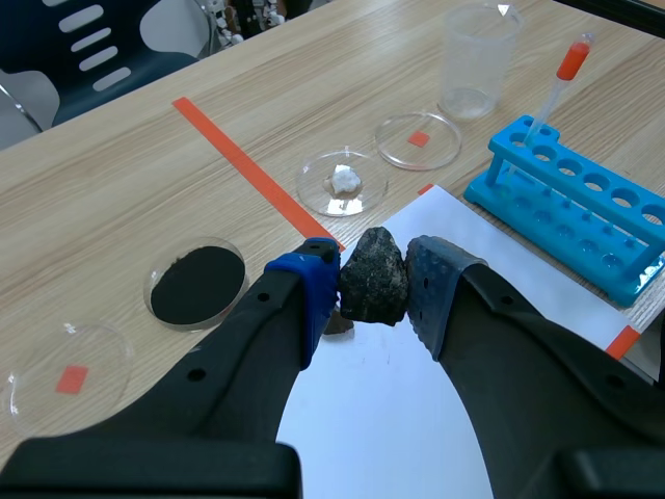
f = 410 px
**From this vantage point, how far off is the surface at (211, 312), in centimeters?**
32.9

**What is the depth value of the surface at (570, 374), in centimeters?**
7.2

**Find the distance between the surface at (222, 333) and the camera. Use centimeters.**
8.5

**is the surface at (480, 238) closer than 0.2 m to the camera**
No.

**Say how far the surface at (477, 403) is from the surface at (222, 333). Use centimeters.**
6.5

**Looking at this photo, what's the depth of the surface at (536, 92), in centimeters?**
48.1

